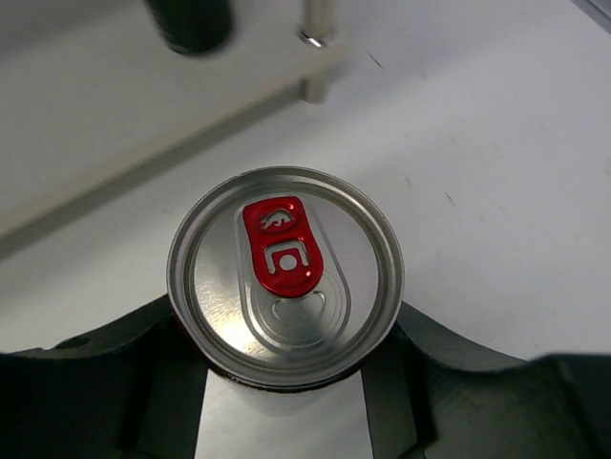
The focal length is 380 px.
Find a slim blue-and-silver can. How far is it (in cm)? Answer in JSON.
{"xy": [284, 273], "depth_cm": 7.6}
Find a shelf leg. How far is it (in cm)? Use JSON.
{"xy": [319, 17], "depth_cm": 26.4}
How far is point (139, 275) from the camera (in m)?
0.274
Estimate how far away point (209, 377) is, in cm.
24.8
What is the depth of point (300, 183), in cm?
8.9
